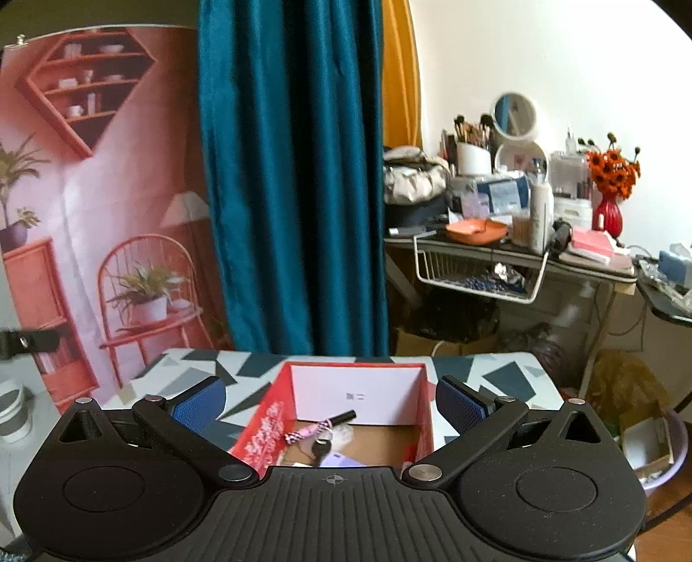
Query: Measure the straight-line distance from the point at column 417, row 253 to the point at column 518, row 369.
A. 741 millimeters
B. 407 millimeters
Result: B.
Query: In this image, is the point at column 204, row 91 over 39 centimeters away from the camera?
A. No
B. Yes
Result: B.
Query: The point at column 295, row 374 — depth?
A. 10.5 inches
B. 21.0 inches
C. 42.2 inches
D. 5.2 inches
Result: B.
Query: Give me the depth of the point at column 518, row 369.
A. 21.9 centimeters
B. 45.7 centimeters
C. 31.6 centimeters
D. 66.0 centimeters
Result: D.
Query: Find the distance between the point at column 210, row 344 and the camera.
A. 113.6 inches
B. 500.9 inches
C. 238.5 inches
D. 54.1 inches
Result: D.
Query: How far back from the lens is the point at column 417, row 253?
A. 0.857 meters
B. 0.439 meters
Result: A.
